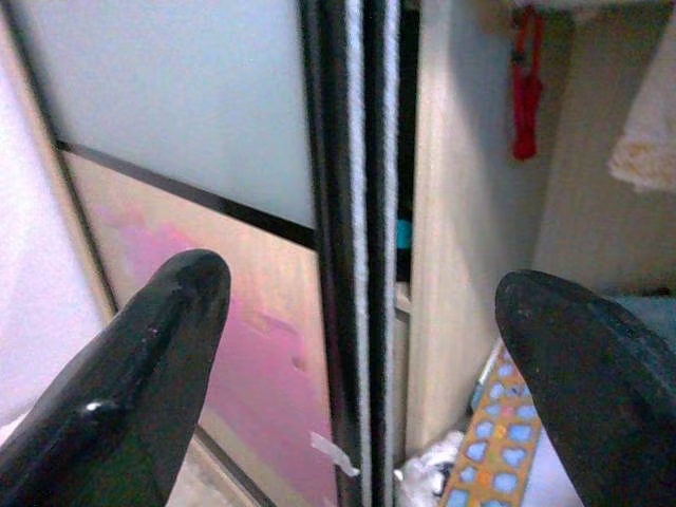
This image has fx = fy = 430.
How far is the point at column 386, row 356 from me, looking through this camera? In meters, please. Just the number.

0.421

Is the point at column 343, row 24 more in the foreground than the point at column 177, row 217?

Yep

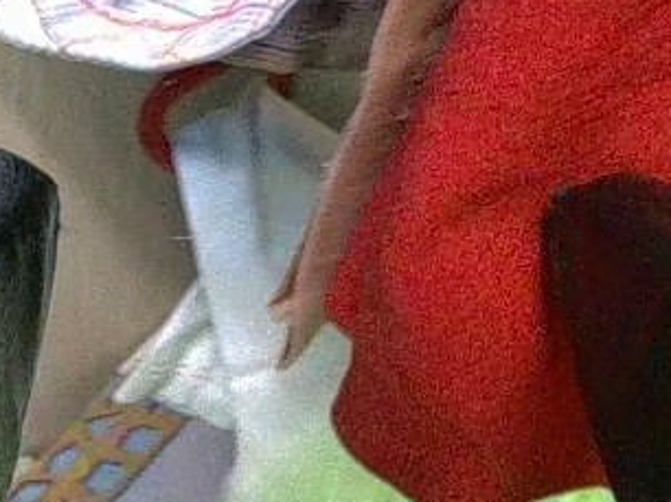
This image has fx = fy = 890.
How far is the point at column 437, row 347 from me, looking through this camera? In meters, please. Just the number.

0.098

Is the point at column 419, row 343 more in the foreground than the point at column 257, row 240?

Yep

